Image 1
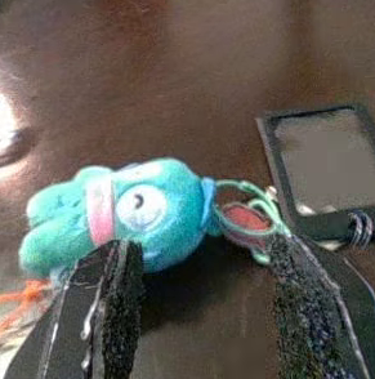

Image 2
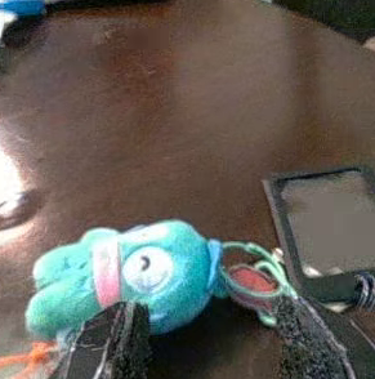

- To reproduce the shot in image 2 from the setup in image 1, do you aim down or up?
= up
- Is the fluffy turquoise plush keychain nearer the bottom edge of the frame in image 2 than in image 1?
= yes
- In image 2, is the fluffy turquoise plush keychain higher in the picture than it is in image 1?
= no
